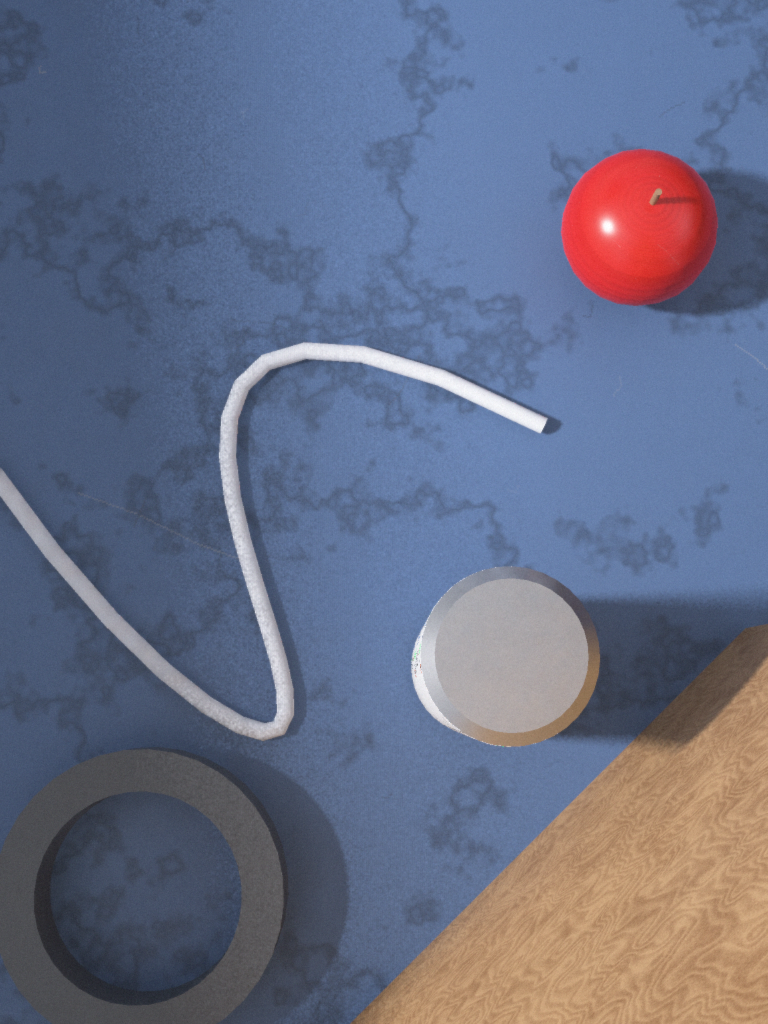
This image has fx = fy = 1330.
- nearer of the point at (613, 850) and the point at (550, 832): point at (613, 850)
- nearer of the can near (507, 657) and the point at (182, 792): can near (507, 657)
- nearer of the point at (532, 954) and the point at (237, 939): point at (532, 954)
